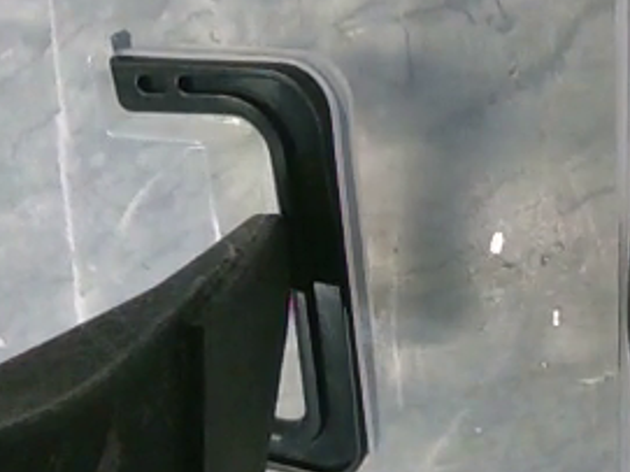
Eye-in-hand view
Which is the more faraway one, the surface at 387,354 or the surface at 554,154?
the surface at 387,354
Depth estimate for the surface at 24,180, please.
approx. 21.4 centimetres
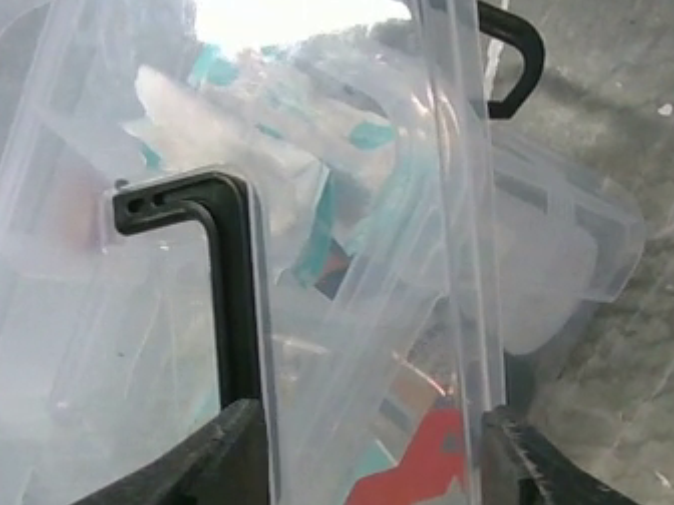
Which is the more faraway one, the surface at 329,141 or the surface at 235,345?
the surface at 329,141
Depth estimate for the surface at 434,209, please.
approx. 16.7 centimetres
